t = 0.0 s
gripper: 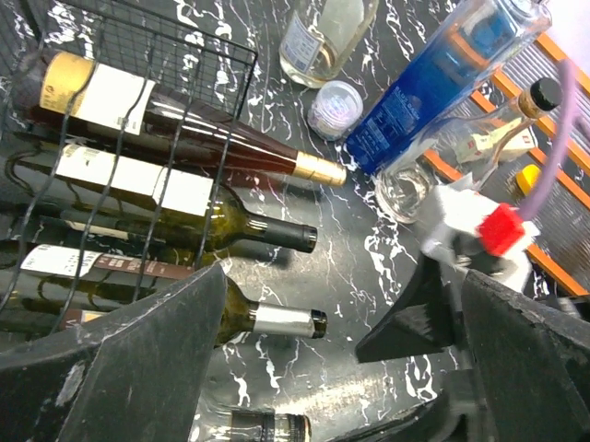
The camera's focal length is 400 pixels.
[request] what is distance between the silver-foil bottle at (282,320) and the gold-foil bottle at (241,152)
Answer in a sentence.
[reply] From the silver-foil bottle at (282,320) to the gold-foil bottle at (241,152) it is 18.0 cm.
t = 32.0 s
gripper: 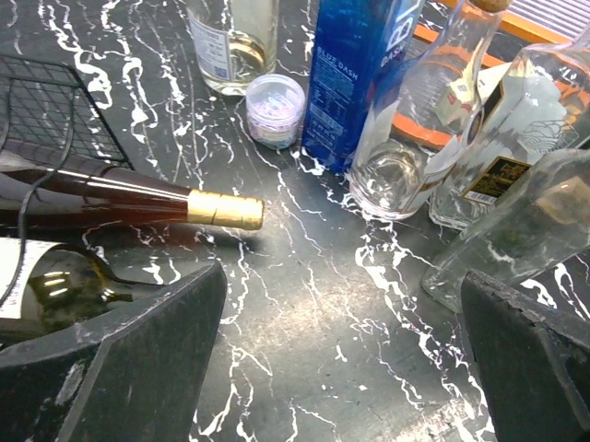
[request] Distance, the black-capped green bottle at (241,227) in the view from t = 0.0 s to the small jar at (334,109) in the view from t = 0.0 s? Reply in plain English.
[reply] Straight-line distance, the black-capped green bottle at (241,227) in the view from t = 0.0 s to the small jar at (334,109) in the view from t = 0.0 s: 20.0 cm.
